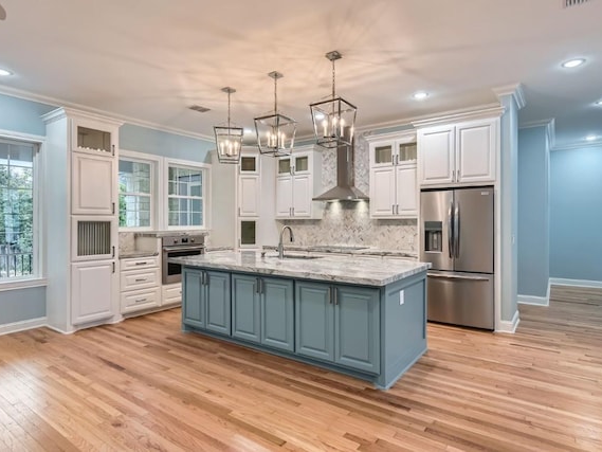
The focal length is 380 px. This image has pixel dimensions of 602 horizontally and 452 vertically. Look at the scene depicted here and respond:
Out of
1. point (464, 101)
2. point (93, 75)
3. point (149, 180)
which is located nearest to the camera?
point (93, 75)

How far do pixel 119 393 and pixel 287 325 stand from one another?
142 cm

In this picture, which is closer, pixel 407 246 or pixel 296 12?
pixel 296 12

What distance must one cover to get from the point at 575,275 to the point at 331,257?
19.7 feet

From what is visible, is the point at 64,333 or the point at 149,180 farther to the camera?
the point at 149,180

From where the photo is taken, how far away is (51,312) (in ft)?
15.8

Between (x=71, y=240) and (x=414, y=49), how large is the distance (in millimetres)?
4269

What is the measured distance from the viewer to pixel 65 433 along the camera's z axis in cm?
241

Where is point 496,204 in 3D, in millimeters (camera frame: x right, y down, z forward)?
(2307, -250, 4402)

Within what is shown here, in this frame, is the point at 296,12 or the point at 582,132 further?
the point at 582,132

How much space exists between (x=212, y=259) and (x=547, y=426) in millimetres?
3187

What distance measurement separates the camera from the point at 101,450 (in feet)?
7.31

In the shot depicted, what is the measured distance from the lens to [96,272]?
15.8 ft

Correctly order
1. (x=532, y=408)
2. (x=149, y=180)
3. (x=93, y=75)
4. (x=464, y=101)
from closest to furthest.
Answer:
(x=532, y=408) → (x=93, y=75) → (x=464, y=101) → (x=149, y=180)

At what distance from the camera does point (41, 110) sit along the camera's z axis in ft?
15.7

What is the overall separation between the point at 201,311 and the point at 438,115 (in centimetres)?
379

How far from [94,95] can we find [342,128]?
3353 mm

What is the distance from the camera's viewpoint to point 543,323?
15.8ft

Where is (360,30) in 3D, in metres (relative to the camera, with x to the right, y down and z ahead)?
(0.47, -1.55, 2.98)

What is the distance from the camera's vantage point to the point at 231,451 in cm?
219

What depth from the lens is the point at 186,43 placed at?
3296 mm

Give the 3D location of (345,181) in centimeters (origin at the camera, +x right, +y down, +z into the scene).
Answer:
(71, -71, 600)

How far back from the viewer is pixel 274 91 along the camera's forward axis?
4448 millimetres
